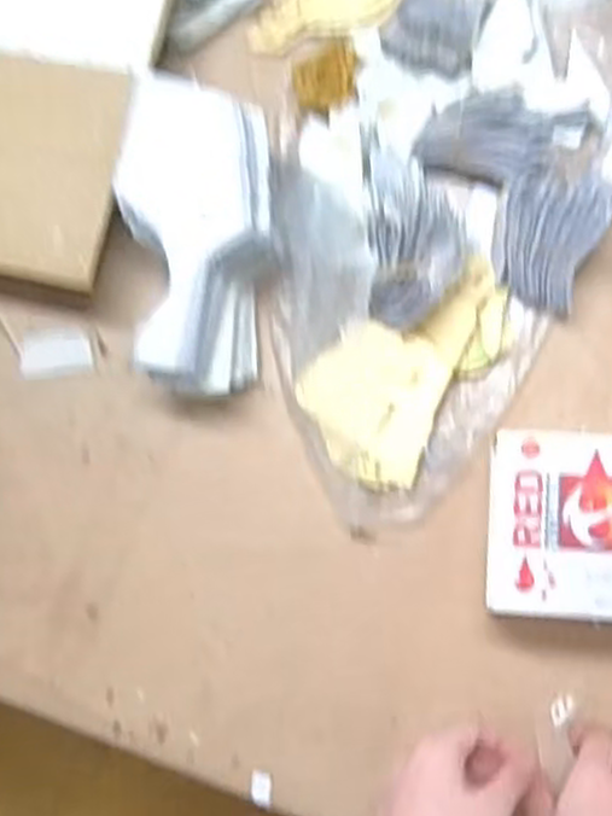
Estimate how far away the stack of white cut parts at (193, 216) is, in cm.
62.9
